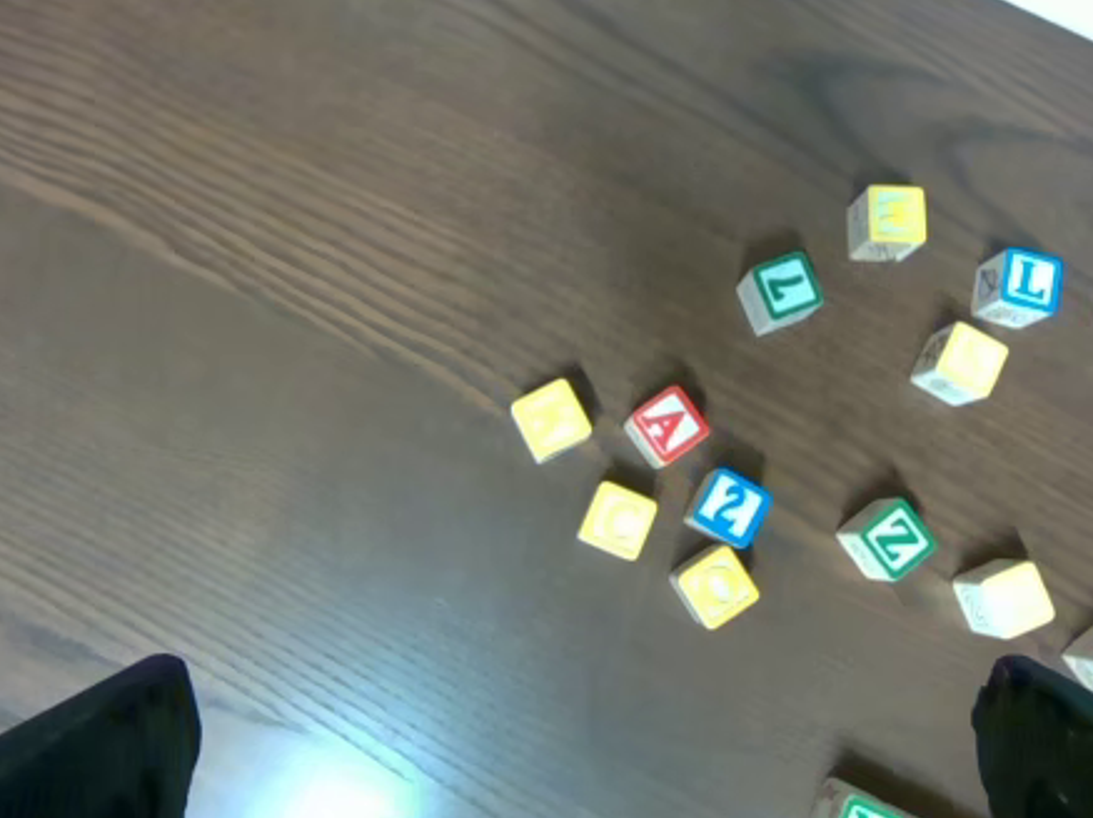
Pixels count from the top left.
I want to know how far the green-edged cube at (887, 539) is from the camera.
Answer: 15.5 in
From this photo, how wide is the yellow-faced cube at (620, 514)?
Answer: 1.2 in
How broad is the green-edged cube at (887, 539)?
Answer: 1.5 in
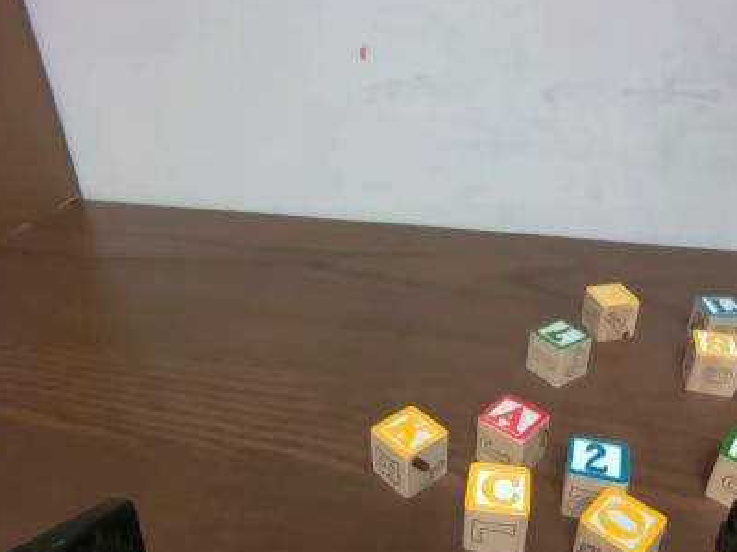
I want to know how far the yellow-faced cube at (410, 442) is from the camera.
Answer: 12.1 in
